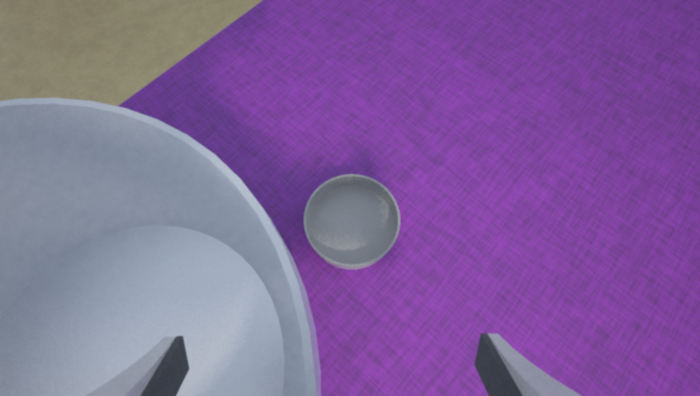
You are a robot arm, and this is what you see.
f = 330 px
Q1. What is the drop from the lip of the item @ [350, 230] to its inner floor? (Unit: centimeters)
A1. 1.3 centimeters

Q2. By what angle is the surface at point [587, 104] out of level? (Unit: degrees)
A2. 0°

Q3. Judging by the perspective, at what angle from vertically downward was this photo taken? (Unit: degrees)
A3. 20°

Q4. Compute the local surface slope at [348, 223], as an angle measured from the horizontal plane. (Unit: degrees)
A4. 0°

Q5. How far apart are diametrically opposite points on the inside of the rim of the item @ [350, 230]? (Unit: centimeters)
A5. 5.5 centimeters

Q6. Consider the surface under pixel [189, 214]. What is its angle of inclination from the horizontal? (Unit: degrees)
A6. 60°

